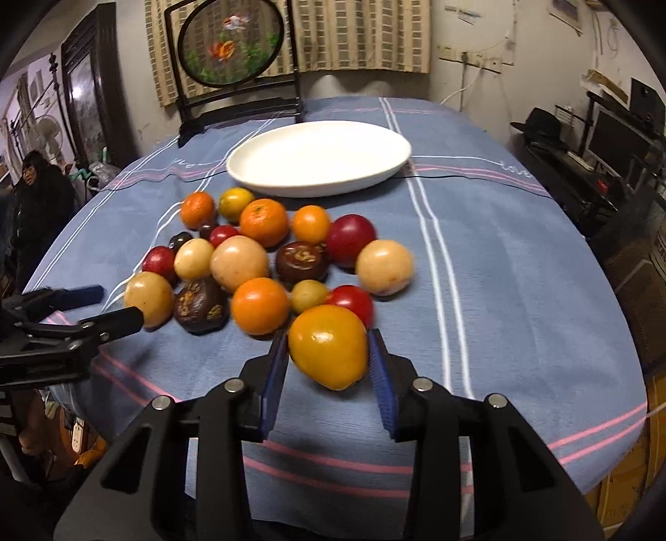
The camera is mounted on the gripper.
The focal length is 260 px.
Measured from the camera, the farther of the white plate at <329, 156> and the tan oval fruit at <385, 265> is the white plate.
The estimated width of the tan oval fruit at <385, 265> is 41 mm.
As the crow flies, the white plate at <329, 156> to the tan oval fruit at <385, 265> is 255 mm.
